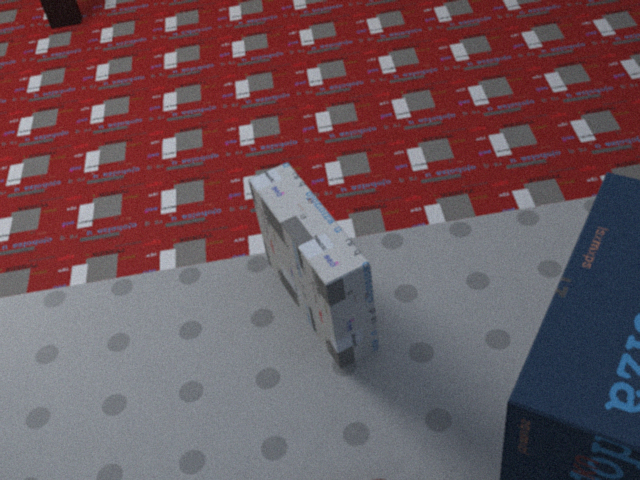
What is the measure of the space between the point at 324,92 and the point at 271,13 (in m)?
0.448

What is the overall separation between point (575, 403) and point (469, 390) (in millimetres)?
202

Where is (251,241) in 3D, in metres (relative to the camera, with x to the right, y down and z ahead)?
(-0.151, 0.003, 1.764)

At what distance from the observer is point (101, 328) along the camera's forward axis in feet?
1.552

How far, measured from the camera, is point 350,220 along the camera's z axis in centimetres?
177.2

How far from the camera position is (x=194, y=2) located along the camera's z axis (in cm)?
250.3

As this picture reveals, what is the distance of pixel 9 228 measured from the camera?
1.886m

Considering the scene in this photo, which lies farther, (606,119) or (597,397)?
(606,119)

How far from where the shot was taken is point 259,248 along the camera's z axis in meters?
1.746

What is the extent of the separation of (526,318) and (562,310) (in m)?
0.210

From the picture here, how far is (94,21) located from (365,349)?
7.577 ft

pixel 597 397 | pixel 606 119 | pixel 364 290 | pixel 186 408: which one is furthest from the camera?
pixel 606 119

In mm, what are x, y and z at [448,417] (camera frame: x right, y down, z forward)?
(65, 90, 406)

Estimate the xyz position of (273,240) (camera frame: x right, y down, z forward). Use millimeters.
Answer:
(-26, 0, 449)

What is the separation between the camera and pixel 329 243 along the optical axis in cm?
39.9

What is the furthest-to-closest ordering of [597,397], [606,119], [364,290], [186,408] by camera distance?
[606,119] → [186,408] → [364,290] → [597,397]

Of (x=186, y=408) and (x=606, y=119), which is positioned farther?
(x=606, y=119)

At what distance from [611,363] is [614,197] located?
67 mm

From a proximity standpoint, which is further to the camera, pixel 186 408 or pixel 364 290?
pixel 186 408

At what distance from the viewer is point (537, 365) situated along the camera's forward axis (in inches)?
8.88

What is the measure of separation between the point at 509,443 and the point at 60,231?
1754 mm

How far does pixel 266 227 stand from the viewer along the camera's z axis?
0.451 metres

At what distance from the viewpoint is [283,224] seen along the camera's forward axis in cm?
41.2
